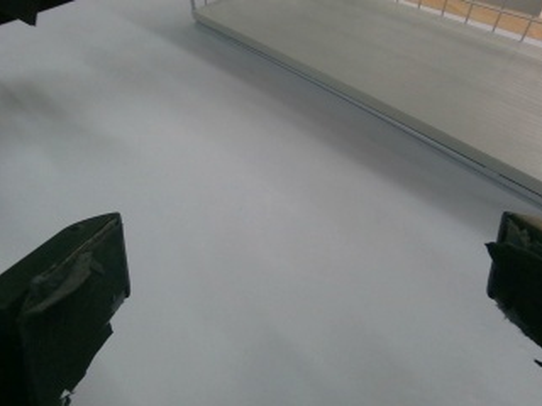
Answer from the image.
### Compare the depth of pixel [378, 344] and pixel [219, 146]; which is closer to the camera?
a) pixel [219, 146] b) pixel [378, 344]
b)

### Where along the depth axis is pixel [244, 48], counting from the camera?
a) 36.3cm b) 10.5cm c) 19.5cm
a)

### Is distance camera to pixel [331, 357] smaller than 40cm?
a) Yes b) No
a)

